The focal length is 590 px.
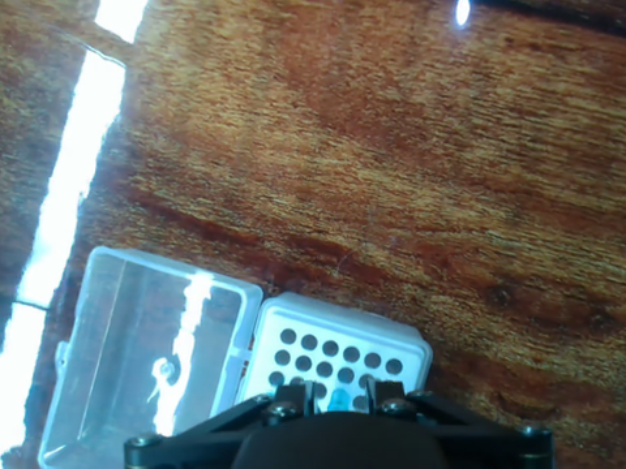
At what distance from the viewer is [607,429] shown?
1.070ft

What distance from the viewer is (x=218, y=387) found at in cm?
34.5

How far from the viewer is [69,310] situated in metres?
0.353

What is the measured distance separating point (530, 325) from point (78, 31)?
30.8 cm

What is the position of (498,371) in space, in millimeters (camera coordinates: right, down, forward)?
(106, 78, 331)

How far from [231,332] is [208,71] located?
151 mm

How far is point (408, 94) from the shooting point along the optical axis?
0.332 metres

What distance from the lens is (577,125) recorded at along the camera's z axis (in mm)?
323

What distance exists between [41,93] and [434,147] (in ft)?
0.751

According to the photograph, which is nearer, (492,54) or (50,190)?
(492,54)

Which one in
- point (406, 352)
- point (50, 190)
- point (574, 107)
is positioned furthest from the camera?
point (50, 190)

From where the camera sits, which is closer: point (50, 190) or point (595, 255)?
point (595, 255)

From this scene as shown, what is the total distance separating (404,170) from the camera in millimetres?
333

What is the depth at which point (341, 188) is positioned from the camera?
0.337 meters

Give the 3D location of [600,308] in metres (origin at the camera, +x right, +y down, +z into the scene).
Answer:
(0.162, 0.042, 0.325)

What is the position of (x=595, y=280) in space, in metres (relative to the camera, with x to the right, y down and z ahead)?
(0.159, 0.026, 0.325)

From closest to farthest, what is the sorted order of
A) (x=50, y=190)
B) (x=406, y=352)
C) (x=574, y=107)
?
(x=406, y=352)
(x=574, y=107)
(x=50, y=190)

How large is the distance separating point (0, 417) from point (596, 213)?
0.363 meters

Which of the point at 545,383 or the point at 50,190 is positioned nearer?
the point at 545,383

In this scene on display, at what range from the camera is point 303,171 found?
33.9 cm

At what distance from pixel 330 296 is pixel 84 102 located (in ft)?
0.593

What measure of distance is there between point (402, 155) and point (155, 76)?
14.9 centimetres

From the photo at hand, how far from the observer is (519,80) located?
1.068 ft
